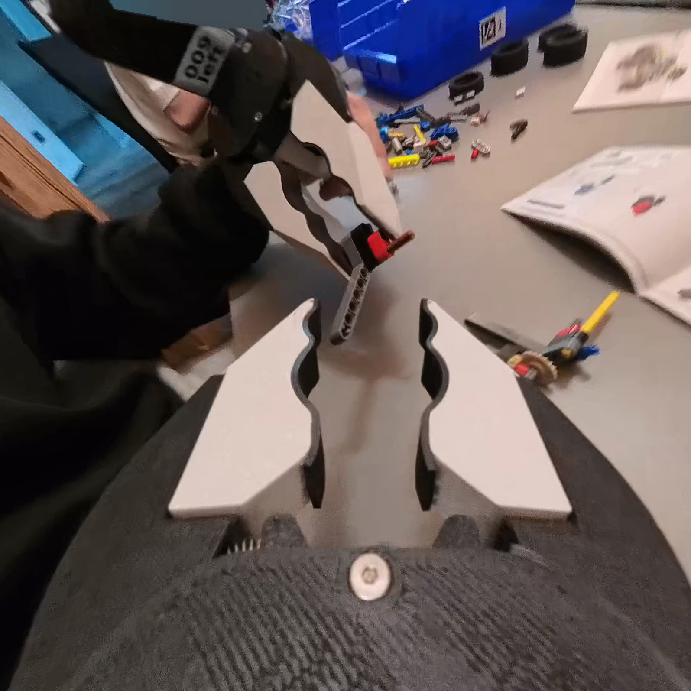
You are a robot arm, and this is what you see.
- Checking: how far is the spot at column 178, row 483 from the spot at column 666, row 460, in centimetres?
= 18.9
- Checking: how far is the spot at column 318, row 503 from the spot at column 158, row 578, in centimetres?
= 13.5
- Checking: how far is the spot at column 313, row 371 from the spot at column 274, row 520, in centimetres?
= 5.3
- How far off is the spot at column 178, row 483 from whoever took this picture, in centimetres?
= 6.9
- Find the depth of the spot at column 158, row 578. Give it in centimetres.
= 5.6
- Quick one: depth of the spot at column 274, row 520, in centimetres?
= 6.2
